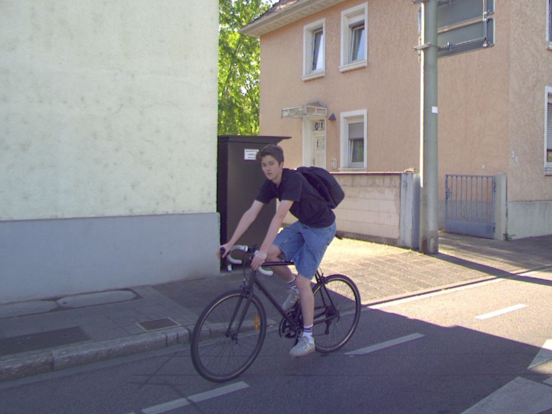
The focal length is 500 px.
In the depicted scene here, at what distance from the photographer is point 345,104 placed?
53.9 ft

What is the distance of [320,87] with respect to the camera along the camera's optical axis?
17563 mm

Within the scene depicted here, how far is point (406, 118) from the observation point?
559 inches

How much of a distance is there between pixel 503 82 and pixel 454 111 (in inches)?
62.1

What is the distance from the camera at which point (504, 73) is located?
11452 millimetres

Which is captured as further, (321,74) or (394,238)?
(321,74)

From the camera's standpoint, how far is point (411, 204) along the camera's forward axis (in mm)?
9663

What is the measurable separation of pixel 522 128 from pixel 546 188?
187 centimetres

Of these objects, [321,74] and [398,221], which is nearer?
[398,221]

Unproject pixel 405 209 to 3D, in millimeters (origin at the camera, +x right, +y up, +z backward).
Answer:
(2581, -47, -9792)

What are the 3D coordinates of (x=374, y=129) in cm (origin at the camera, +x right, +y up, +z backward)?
(308, 233, -1533)

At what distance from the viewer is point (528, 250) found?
995 centimetres

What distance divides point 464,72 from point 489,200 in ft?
10.8

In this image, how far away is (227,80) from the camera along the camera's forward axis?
28.6 meters

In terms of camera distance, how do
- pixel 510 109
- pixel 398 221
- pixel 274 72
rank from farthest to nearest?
pixel 274 72, pixel 510 109, pixel 398 221

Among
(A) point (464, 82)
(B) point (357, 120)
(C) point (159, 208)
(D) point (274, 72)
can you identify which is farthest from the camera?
(D) point (274, 72)

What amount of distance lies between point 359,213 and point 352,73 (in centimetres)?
671

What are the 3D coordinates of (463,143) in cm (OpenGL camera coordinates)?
(490, 157, -1254)

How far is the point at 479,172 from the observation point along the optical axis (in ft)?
39.9

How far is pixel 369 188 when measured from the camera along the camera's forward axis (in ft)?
35.1

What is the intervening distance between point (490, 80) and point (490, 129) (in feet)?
3.84

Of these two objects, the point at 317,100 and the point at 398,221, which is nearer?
the point at 398,221

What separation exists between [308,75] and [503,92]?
8.10 m
